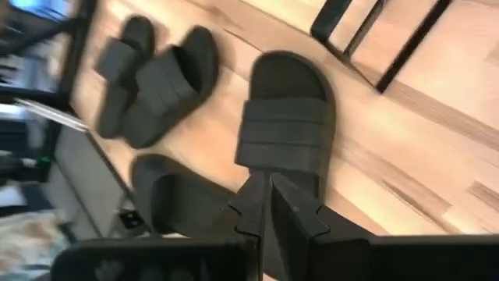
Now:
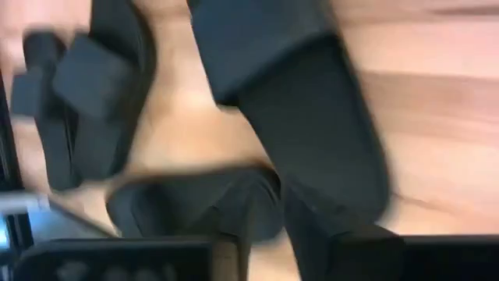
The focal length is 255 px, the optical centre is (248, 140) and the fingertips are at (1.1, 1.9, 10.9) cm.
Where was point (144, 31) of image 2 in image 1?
[214, 72]
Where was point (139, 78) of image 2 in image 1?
[195, 100]
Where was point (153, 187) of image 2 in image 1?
[171, 175]
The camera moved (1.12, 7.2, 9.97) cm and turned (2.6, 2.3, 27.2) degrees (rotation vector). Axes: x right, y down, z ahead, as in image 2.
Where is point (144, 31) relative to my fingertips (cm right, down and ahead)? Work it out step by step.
In image 1: (214, 72)
Lens distortion: small
With the camera's turn undone = (214, 72) rotated by (-2.6, -2.3, -27.2) degrees = (180, 109)
Disparity in y = 109 - 31 = 78 px
Pixels from centre = 109 - 140 = -31 px
Depth = (focal length * move down - pixels from centre * move ahead) / disparity = (255 * 7.2 - (-31) * 9.97) / 78 = (1836 - (-309.07)) / 78 = 2145.07 / 78 = 27.5 cm
Right of the camera: about -11.4 cm
Down from the camera: about -11.9 cm
Offset = (right, down, depth) - fingertips = (-11.4, -11.9, 27.5) - (1.1, 1.9, 10.9) = (-12.5, -13.8, 16.6) cm
Between the fingers? no
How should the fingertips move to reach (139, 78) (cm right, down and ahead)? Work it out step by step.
In image 1: (195, 100)
Lens distortion: small
With the camera's turn undone = (195, 100) rotated by (-2.6, -2.3, -27.2) degrees = (175, 142)
Disparity in y = 142 - 78 = 64 px
Pixels from centre = 142 - 140 = 2 px
Depth = (focal length * move down - pixels from centre * move ahead) / disparity = (255 * 7.2 - 2 * 9.97) / 64 = (1836 - 19.94) / 64 = 1816.06 / 64 = 28.4 cm
Right of the camera = (x - centre x) * depth / focal length = (139 - 248) * 28.4 / 255 = -12.1 cm
Down from the camera = (y - centre y) * depth / focal length = (78 - 140) * 28.4 / 255 = -6.9 cm
Offset = (right, down, depth) - fingertips = (-12.1, -6.9, 28.4) - (1.1, 1.9, 10.9) = (-13.2, -8.8, 17.5) cm
Between the fingers? no
